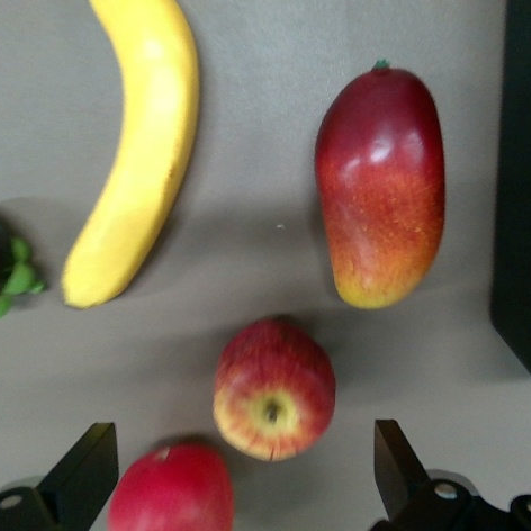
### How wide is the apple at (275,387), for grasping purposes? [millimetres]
about 64 mm

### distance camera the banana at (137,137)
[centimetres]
about 21.0 cm

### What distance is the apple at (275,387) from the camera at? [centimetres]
about 22.5 cm

